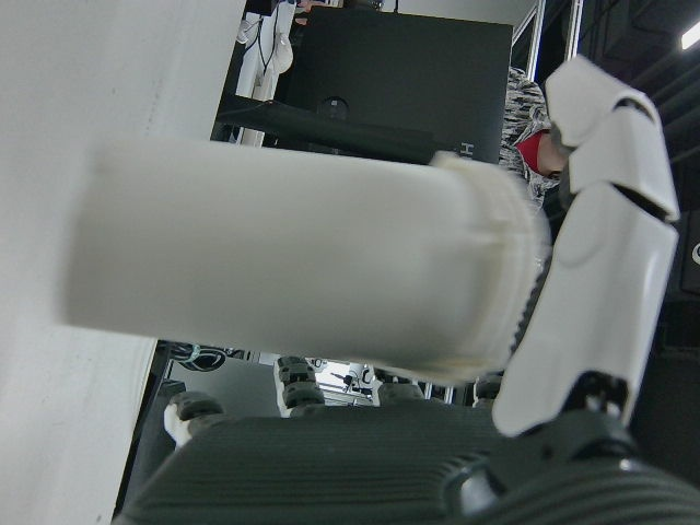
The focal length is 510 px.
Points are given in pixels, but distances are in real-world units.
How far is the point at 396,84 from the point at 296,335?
66.4cm

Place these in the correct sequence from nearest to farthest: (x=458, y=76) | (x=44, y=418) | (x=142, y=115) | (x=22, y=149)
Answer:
(x=22, y=149), (x=44, y=418), (x=142, y=115), (x=458, y=76)

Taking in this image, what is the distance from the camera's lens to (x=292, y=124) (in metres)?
0.610

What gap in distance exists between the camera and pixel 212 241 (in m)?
0.133

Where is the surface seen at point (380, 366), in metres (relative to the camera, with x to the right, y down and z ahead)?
(0.007, 0.025, 0.127)

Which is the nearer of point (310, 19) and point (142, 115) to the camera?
point (142, 115)

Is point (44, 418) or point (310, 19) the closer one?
point (44, 418)

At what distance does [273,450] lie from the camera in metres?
0.099

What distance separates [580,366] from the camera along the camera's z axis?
0.277 ft

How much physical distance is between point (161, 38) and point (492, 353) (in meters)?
0.299

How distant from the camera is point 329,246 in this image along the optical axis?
132mm

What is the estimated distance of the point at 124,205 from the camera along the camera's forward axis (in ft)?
0.439

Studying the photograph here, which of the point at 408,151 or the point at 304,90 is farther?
the point at 304,90

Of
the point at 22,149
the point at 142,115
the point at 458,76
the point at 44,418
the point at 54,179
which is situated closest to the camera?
the point at 22,149

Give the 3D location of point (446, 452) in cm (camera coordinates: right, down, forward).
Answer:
(1.8, 3.6, 9.7)

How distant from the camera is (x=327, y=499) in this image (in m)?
0.087

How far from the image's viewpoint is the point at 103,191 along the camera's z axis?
135mm

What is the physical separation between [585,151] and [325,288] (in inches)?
2.69

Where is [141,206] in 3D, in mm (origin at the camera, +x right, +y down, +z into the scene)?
(-55, -16, 134)

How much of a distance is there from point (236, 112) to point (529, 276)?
548mm

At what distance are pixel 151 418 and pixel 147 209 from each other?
0.476 meters

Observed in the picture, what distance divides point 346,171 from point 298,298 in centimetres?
3.8

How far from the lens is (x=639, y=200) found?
0.091 metres
